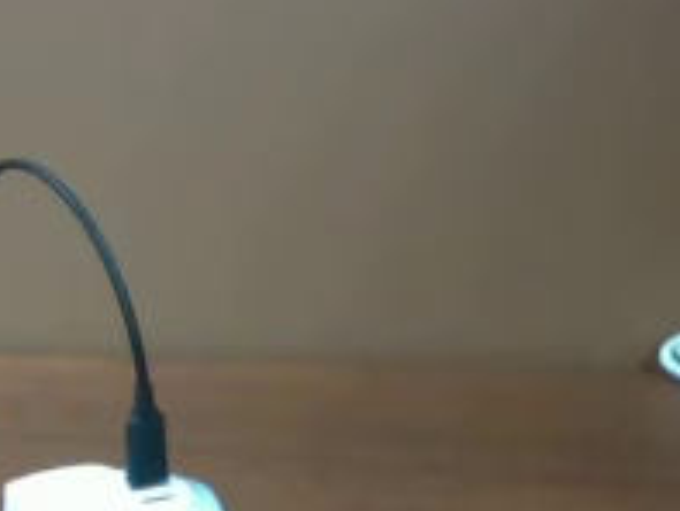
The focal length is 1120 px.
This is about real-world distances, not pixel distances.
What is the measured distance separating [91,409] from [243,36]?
8.31 inches

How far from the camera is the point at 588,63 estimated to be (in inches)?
25.60

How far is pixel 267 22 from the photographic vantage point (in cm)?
60.7

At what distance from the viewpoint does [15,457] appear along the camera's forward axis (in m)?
0.51

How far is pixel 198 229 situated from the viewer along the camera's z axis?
0.63m

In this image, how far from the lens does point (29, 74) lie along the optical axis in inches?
23.19

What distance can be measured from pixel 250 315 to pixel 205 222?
6.3 cm

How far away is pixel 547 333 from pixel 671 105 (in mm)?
140

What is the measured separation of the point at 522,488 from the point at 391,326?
16.0 centimetres

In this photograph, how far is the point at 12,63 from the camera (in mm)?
585

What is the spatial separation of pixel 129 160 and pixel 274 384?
147 millimetres

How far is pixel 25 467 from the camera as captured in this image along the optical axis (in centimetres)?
49.7

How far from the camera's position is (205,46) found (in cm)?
60.4

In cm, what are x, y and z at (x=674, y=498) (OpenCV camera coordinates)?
(15.0, 11.4, 55.0)

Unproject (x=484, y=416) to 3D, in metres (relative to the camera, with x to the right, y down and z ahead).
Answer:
(0.073, 0.086, 0.616)

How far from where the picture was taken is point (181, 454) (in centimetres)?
53.5

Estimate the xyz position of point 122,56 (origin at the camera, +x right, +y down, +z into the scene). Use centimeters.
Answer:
(-11.6, -10.5, 59.6)
